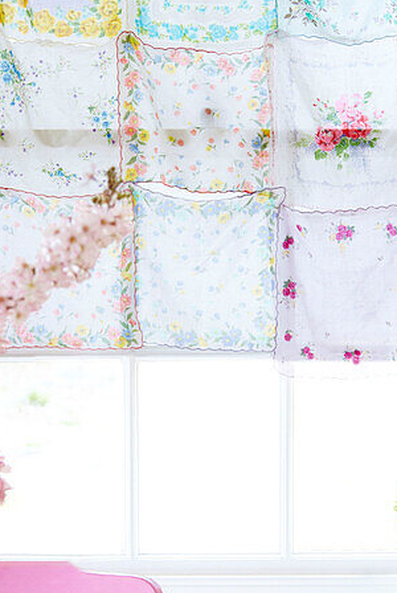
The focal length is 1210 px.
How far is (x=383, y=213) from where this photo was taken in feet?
8.19

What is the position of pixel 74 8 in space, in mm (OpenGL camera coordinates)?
(-256, 595, -2499)

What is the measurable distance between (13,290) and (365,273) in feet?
4.42

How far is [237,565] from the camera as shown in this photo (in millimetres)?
2552

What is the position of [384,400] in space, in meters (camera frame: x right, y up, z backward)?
(0.39, -0.22, -2.57)

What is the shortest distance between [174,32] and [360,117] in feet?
1.39

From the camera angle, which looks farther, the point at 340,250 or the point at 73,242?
the point at 340,250

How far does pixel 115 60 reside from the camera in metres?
2.50

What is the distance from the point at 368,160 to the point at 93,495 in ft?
2.98

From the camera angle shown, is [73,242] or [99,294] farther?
[99,294]

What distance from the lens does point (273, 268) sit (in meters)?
2.49

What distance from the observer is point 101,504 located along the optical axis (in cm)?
256

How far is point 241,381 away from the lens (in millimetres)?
2570

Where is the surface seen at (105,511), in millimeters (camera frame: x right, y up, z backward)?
(-198, -456, -2564)

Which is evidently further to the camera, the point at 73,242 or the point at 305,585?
the point at 305,585

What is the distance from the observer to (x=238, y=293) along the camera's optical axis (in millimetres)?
2497

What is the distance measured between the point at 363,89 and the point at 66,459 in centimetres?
99

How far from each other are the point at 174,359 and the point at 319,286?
13.5 inches

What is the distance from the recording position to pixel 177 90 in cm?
249

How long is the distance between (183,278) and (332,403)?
415 millimetres

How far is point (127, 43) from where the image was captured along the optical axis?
249cm
